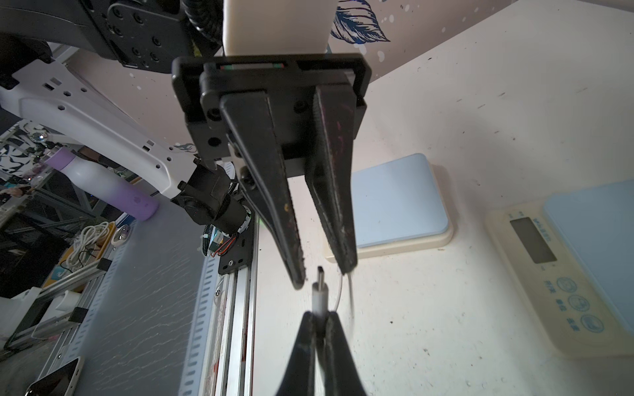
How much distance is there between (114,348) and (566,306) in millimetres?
703

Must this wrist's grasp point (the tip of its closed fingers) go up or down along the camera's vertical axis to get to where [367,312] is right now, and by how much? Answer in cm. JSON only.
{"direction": "down", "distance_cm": 8.5}

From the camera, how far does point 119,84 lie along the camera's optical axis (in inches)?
21.66

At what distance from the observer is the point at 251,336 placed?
33.3cm

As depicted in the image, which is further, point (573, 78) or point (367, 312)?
point (573, 78)

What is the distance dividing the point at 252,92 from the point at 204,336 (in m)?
0.40

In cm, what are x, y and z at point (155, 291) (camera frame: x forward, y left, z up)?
(47.9, 35.3, -19.3)

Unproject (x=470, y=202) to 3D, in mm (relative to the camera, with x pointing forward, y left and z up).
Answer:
(296, -202, -8)

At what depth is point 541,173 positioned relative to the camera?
0.905 feet

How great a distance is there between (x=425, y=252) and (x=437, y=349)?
100 mm

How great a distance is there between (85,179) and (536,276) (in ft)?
2.90

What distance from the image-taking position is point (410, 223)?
28.1cm

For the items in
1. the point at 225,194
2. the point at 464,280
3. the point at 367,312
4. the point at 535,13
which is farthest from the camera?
the point at 535,13

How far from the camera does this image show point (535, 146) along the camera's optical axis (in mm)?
298

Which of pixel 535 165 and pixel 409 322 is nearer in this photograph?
pixel 409 322

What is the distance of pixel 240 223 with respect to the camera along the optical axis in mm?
445

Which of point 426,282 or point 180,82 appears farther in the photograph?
point 426,282

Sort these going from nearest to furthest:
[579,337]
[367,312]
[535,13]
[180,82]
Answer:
[180,82]
[579,337]
[367,312]
[535,13]

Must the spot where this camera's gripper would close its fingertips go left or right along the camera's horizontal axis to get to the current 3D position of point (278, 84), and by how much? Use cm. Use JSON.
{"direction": "left", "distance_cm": 1.9}

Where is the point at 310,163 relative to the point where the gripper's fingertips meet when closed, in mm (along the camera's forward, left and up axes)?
(45, 5, 70)

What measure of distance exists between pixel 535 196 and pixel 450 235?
0.358 feet

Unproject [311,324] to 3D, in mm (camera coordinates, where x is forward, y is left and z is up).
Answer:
(84, 3, -45)

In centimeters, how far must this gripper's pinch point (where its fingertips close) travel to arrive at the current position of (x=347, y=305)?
22.0

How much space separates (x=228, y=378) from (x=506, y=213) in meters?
0.42

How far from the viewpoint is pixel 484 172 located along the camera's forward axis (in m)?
0.31

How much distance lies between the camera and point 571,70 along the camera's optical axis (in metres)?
0.34

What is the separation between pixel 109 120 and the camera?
11.64 inches
